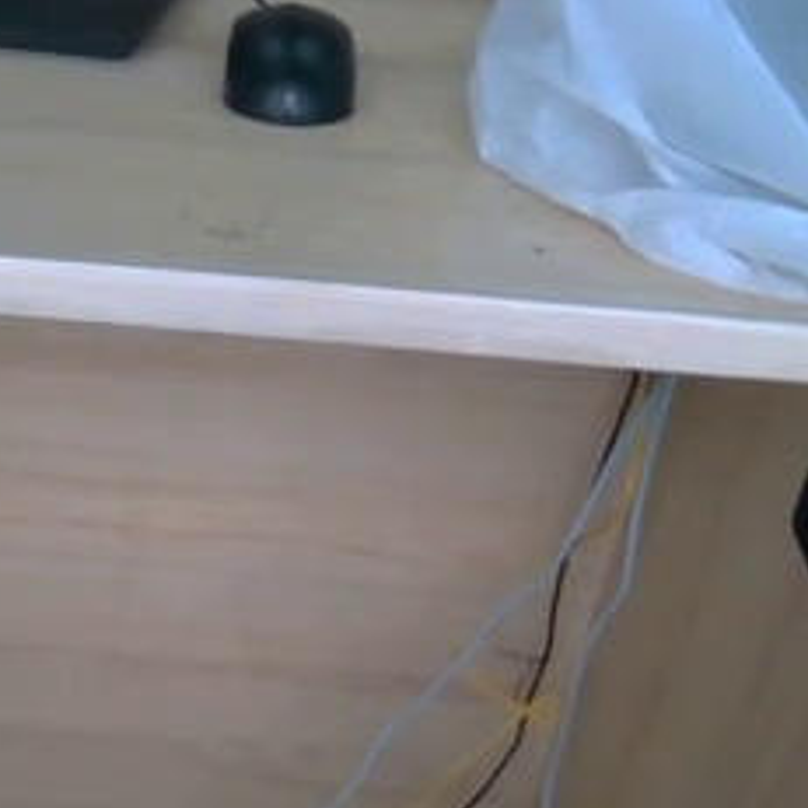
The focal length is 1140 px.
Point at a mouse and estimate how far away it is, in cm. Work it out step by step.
Position in the image: (292, 54)
Endpoints: (229, 64), (355, 64)
Size in the image = 355 - 229 = 126 px
Real size: about 4.6 cm
Distance from the camera = focal length * real size / size in the image = 1140 * 4.6 / 126 = 41.6 cm
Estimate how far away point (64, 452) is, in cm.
87.7
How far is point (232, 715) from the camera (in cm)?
105.0
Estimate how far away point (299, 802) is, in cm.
111.9
